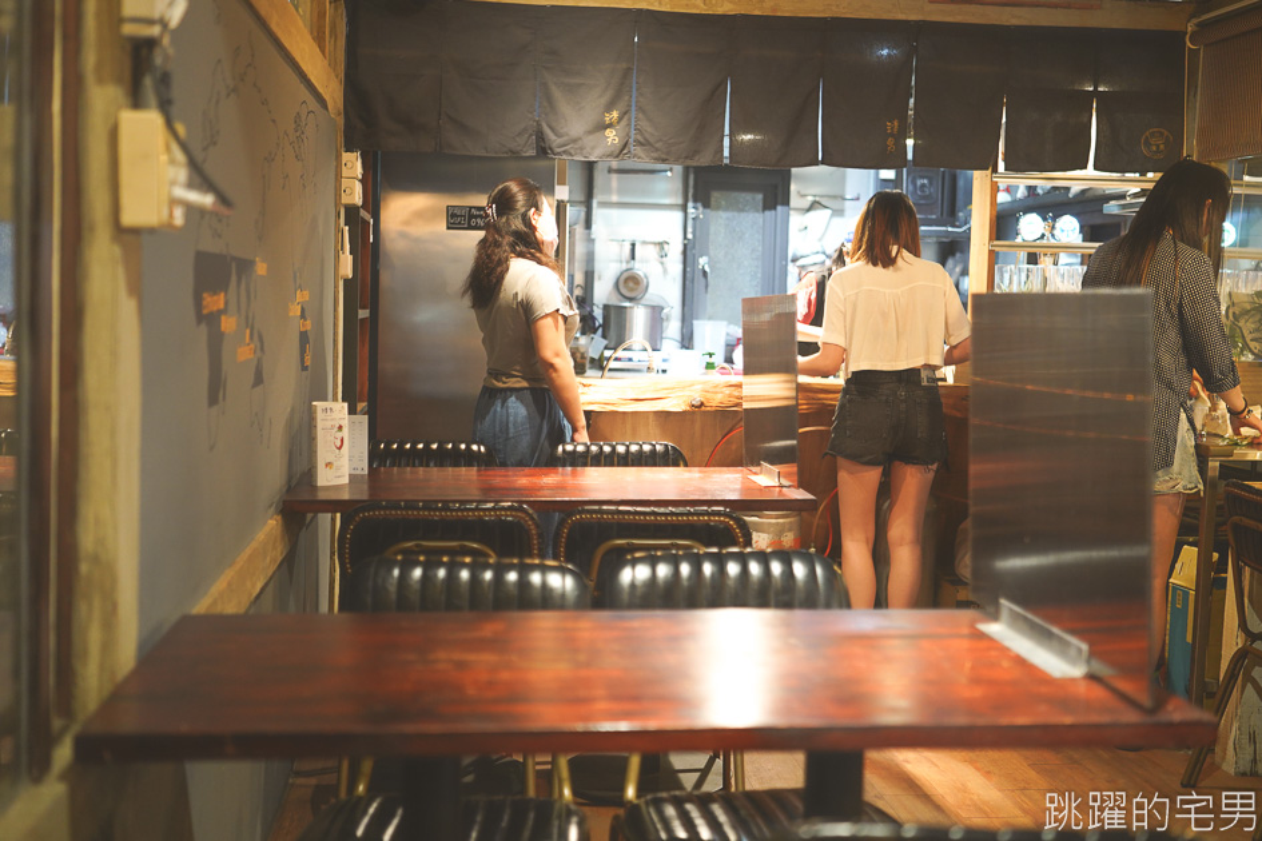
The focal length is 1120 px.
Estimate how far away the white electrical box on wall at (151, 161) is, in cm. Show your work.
Edge pixels: (150, 109), (153, 229)
Real size: about 16.3 cm
Apparent size = sqrt((153 - 150)^2 + (229 - 109)^2) = 120 px
Distance from the camera = focal length * real size / apparent size = 1120 * 16.3 / 120 = 152.1 cm
